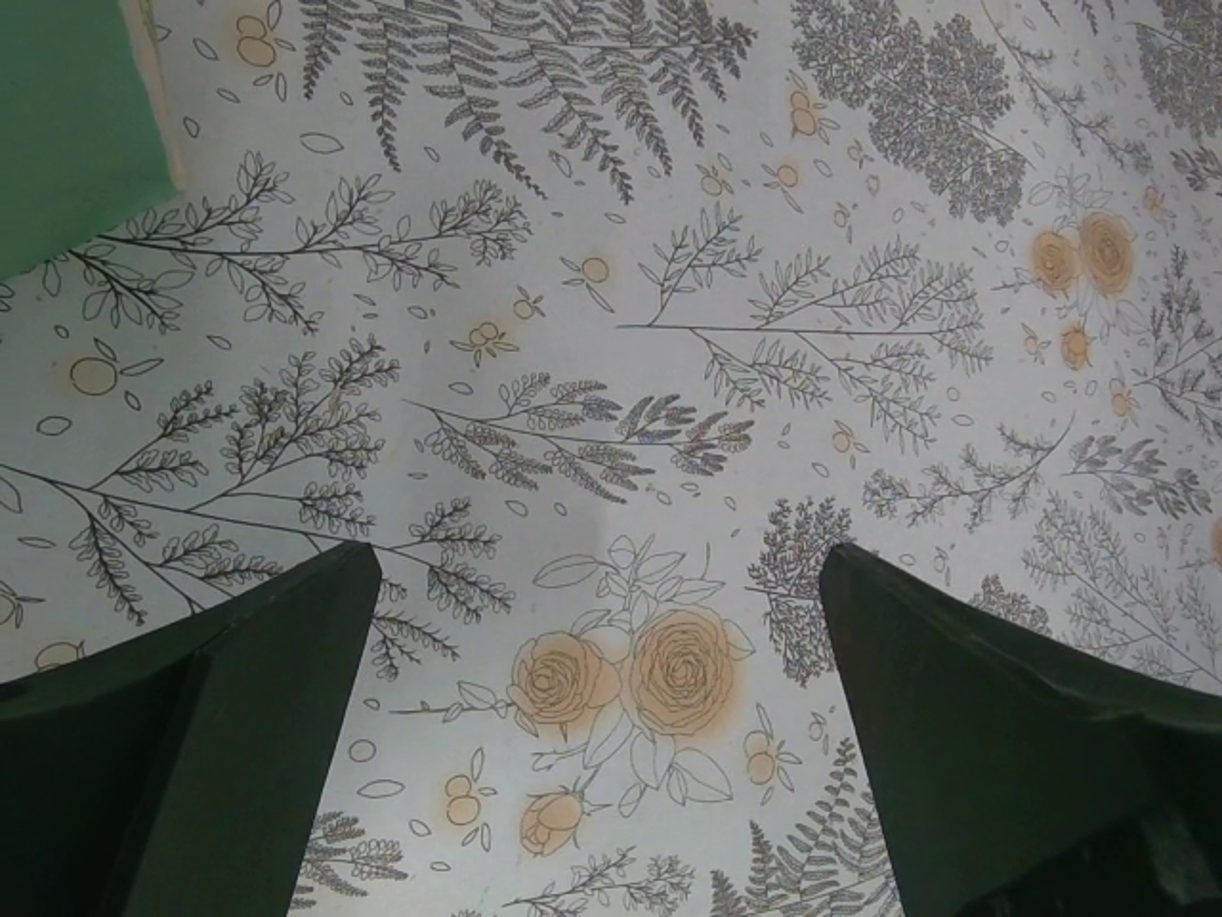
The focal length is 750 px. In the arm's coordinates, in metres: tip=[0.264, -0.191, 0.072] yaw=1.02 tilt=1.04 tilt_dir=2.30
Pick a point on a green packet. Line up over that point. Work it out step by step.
Green packet: at (86, 157)
Spot straight below the gripper: (497, 556)
Gap right in the image ≈ -0.096 m
Gap up in the image ≈ 0.081 m
Image right, in the arm's axes = (cos(yaw), sin(yaw)) = (cos(1.02), sin(1.02)) = (0.523, 0.852)
Image up, in the arm's axes = (-sin(yaw), cos(yaw)) = (-0.852, 0.523)
Move = gap right · image right + gap up · image up = -0.096 · (0.523, 0.852) + 0.081 · (-0.852, 0.523) = (-0.119, -0.039) m
New position = tip + move = (0.264, -0.191) + (-0.119, -0.039) = (0.145, -0.230) m
Length of the move = √((-0.119)² + (-0.039)²) = 0.125 m
Lined up already (within 0.02 m)? 0.125 ≥ 0.02, so no
